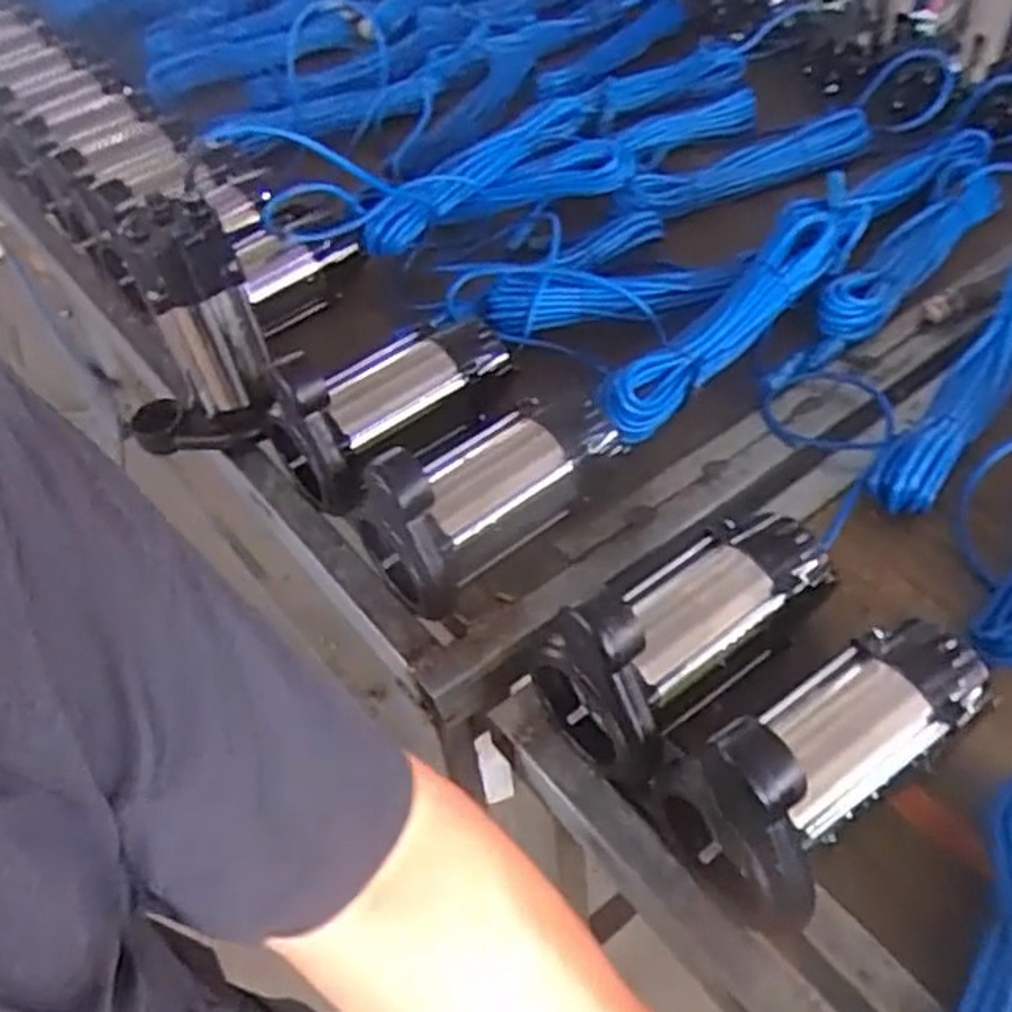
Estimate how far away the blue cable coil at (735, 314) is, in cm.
95.3
